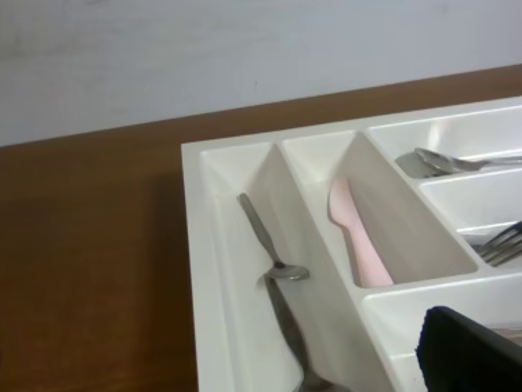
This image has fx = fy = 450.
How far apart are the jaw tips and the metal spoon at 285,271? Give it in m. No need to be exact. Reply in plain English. Estimated at 0.25 m.
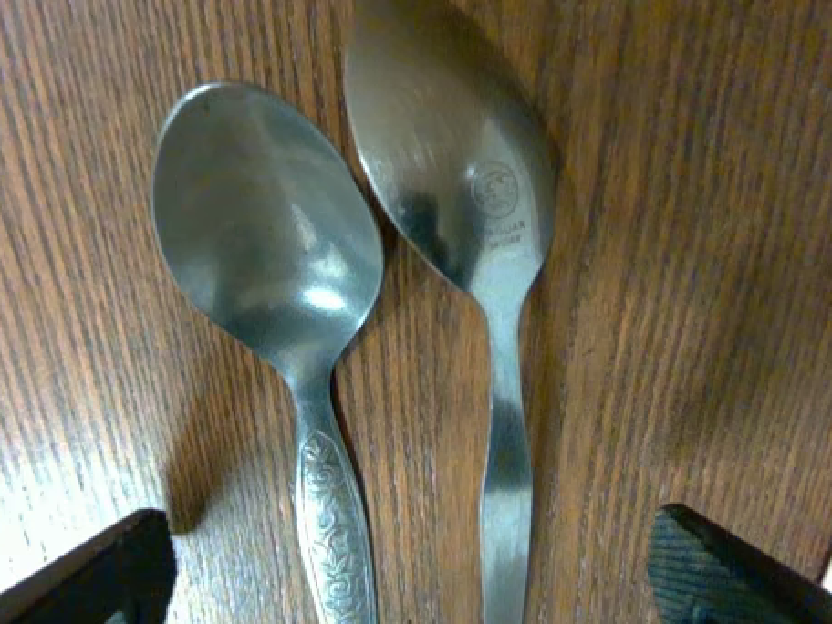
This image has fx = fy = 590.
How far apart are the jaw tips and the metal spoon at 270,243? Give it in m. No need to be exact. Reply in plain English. Estimated at 0.05 m.
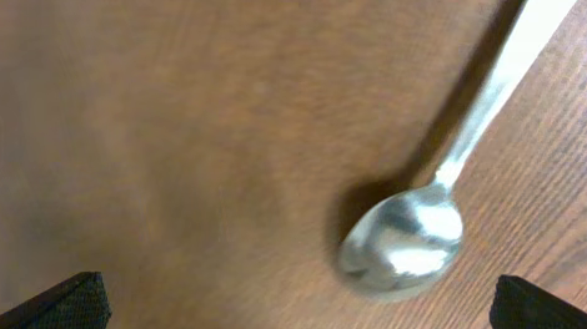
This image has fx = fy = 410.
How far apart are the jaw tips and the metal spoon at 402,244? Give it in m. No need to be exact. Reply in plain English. Estimated at 0.09 m.
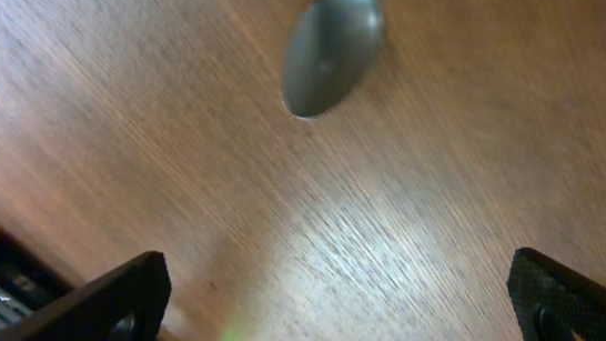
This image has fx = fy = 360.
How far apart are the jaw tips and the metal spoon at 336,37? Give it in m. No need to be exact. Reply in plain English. Estimated at 0.07 m.
